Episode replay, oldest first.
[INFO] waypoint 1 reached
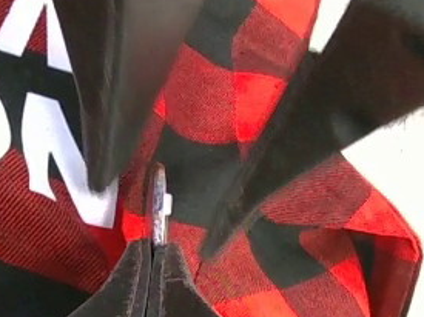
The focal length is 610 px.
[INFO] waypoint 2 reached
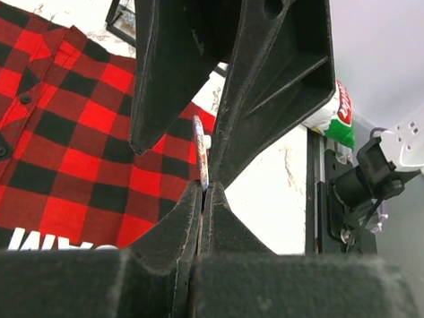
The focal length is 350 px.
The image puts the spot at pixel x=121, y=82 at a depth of 19.8 in.
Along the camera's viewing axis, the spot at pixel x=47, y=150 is 15.4 in out.
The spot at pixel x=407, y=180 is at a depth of 20.9 in.
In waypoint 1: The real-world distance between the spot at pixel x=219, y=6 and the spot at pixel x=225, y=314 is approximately 4.9 in.
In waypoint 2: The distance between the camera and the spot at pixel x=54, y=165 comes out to 15.1 in.
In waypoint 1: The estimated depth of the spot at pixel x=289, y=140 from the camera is 4.6 in.
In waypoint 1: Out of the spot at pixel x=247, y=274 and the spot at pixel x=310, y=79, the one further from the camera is the spot at pixel x=247, y=274.
